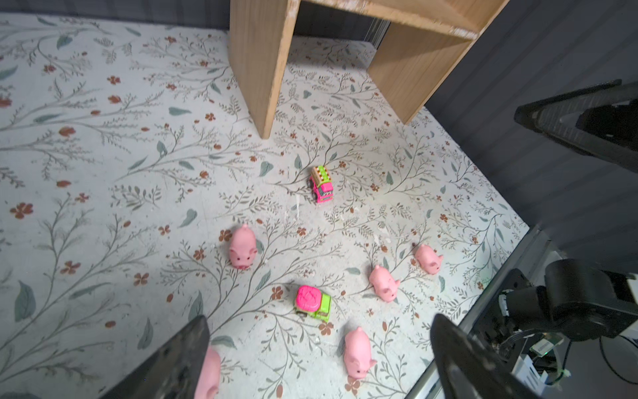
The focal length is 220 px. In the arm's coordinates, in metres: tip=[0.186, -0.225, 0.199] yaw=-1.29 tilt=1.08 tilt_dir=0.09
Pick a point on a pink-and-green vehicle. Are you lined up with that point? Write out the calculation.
Pink-and-green vehicle: pixel (320, 182)
Where the gripper would land if lowered straight down: (258, 347)
Offset right in the picture ≈ 0.062 m
Offset up in the picture ≈ 0.206 m
Picture right, in the arm's axes = (cos(yaw), sin(yaw)) = (cos(-1.29), sin(-1.29)) = (0.277, -0.961)
Picture up, in the arm's axes = (-sin(yaw), cos(yaw)) = (0.961, 0.277)
Move = offset right * picture right + offset up * picture up = 0.062 * (0.277, -0.961) + 0.206 * (0.961, 0.277) = (0.215, -0.003) m
Goal = tip + move = (0.186, -0.225) + (0.215, -0.003) = (0.401, -0.228) m
Distance to move = sqrt(0.215^2 + (-0.003)^2) = 0.215 m
Lined up (within 0.02 m)? 0.215 >= 0.02, so no
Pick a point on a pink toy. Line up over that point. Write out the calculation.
Pink toy: pixel (428, 259)
Where the gripper would land if lowered straight down: (258, 347)
Offset right in the picture ≈ 0.256 m
Offset up in the picture ≈ 0.114 m
Picture right, in the arm's axes = (cos(yaw), sin(yaw)) = (cos(-1.29), sin(-1.29)) = (0.277, -0.961)
Picture up, in the arm's axes = (-sin(yaw), cos(yaw)) = (0.961, 0.277)
Move = offset right * picture right + offset up * picture up = 0.256 * (0.277, -0.961) + 0.114 * (0.961, 0.277) = (0.180, -0.214) m
Goal = tip + move = (0.186, -0.225) + (0.180, -0.214) = (0.366, -0.439) m
Distance to move = sqrt(0.180^2 + (-0.214)^2) = 0.280 m
Lined up already (within 0.02 m)? 0.280 >= 0.02, so no
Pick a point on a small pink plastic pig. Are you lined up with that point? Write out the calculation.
Small pink plastic pig: pixel (357, 358)
Where the gripper would land if lowered straight down: (258, 347)
Offset right in the picture ≈ 0.108 m
Offset up in the picture ≈ -0.010 m
Picture right, in the arm's axes = (cos(yaw), sin(yaw)) = (cos(-1.29), sin(-1.29)) = (0.277, -0.961)
Picture up, in the arm's axes = (-sin(yaw), cos(yaw)) = (0.961, 0.277)
Move = offset right * picture right + offset up * picture up = 0.108 * (0.277, -0.961) + (-0.010) * (0.961, 0.277) = (0.020, -0.107) m
Goal = tip + move = (0.186, -0.225) + (0.020, -0.107) = (0.206, -0.332) m
Distance to move = sqrt(0.020^2 + (-0.107)^2) = 0.109 m
Lined up (within 0.02 m)? 0.109 >= 0.02, so no
